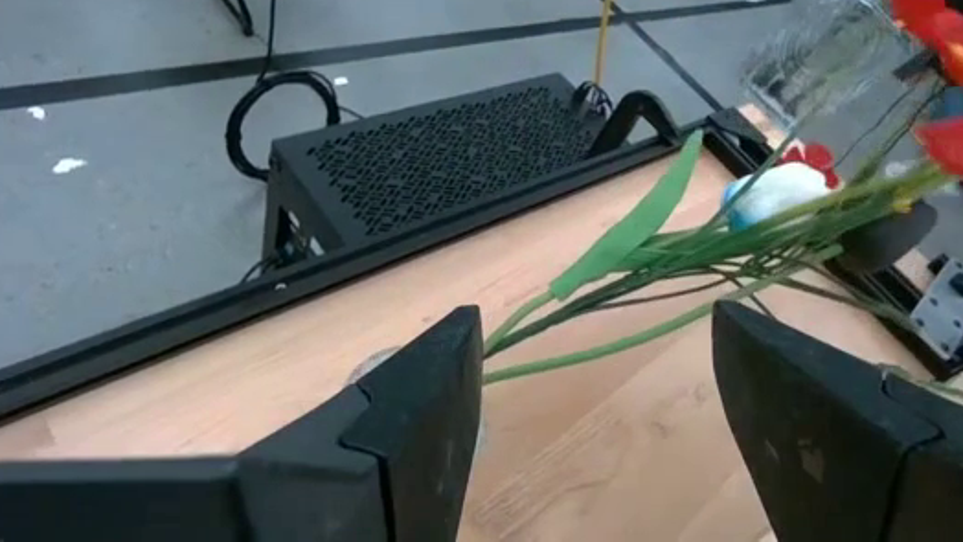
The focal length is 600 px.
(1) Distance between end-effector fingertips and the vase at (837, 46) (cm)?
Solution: 27.0 cm
